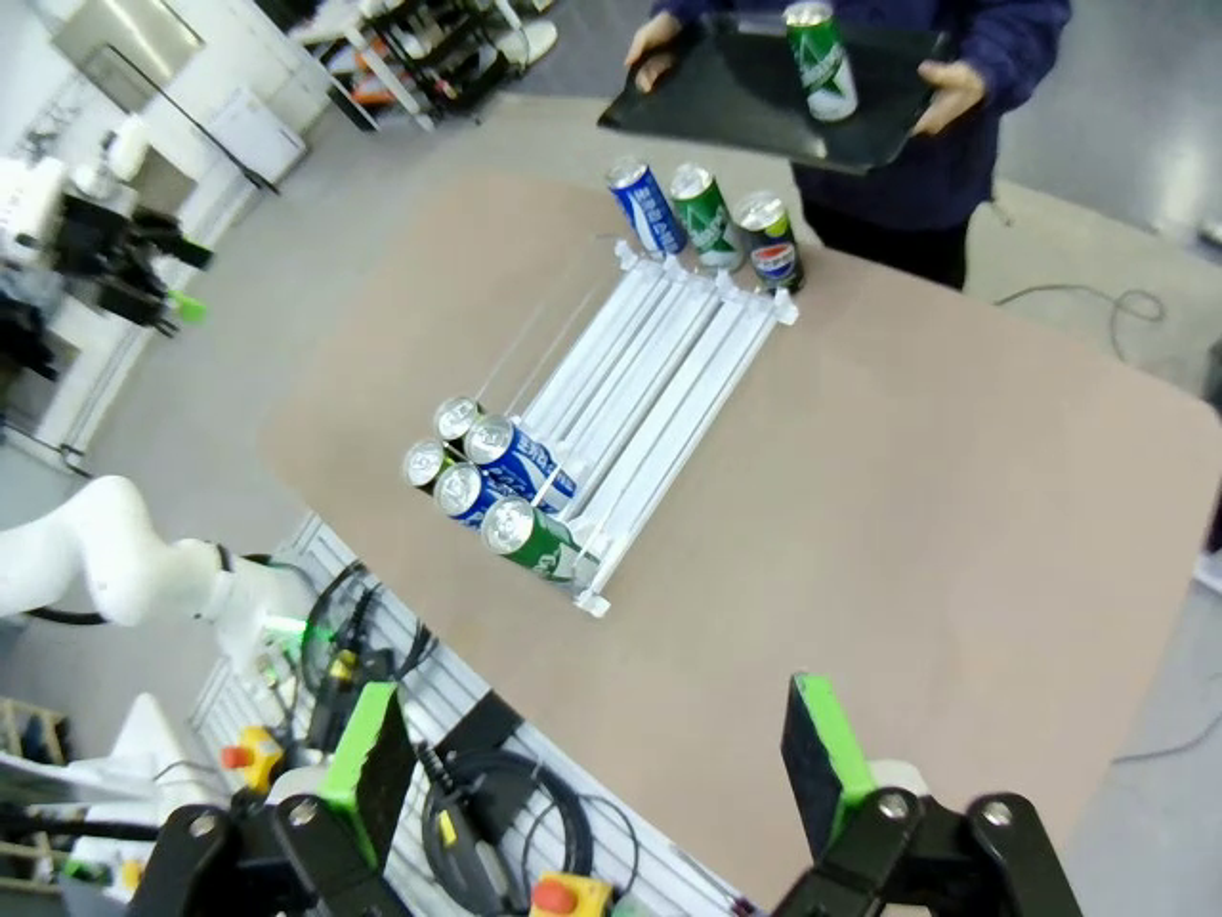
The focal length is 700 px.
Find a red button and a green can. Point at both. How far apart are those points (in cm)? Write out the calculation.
Red button: pixel (548, 889), depth ≈ 62.6 cm
Green can: pixel (697, 199), depth ≈ 66.2 cm
Offset across the image ≈ 71.8 cm
Depth offset = 66.2 - 62.6 = 3.6 cm
Straight-line distance = sqrt(offset across the image^2 + depth offset^2) = sqrt(71.8^2 + 3.6^2) = 71.9 cm
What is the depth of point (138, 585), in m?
0.72
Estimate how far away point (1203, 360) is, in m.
1.24
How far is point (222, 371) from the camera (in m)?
3.00
